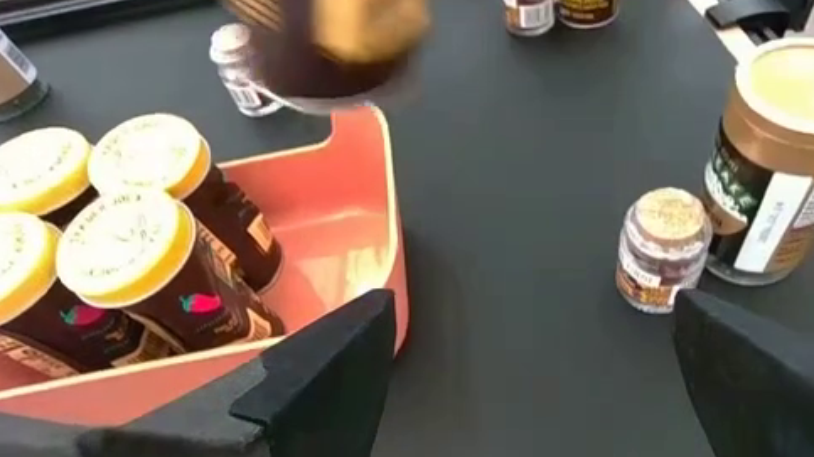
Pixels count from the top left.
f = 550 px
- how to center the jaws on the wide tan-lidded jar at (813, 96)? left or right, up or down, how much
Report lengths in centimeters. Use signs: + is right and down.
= +11.8, -3.1
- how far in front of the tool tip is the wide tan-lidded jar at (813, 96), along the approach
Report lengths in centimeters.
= 12.0
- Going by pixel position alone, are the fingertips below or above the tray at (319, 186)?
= below
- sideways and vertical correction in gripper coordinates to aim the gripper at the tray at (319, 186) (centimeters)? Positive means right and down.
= -11.2, +3.6
